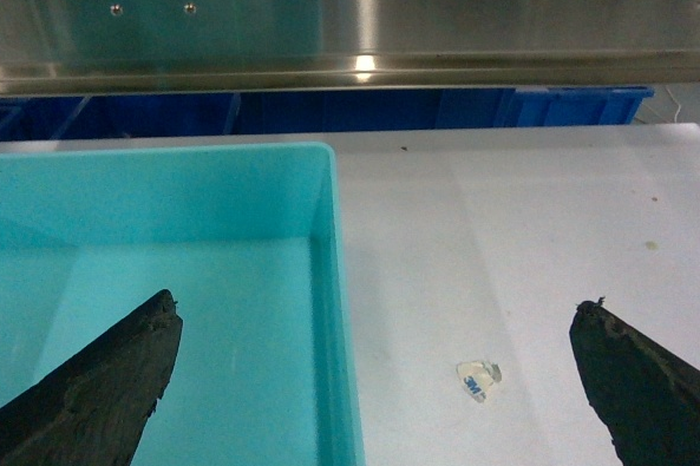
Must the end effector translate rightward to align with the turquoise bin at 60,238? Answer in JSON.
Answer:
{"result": false}
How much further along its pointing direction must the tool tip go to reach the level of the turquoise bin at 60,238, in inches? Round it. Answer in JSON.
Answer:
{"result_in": 9}
